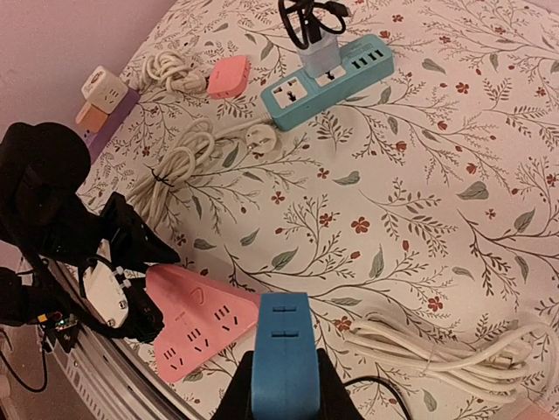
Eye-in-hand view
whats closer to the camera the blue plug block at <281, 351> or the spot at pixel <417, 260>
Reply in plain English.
Between the blue plug block at <281, 351> and the spot at pixel <417, 260>, the one more in the foreground is the blue plug block at <281, 351>.
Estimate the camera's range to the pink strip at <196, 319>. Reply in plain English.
Measured from the camera, the pink strip at <196, 319> is 27.7 cm away.
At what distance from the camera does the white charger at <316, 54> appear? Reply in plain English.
The camera depth at the white charger at <316, 54> is 27.9 cm.
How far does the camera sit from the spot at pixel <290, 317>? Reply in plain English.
The distance from the camera to the spot at pixel <290, 317> is 9.0 cm.
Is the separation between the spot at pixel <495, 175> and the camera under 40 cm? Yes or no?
Yes
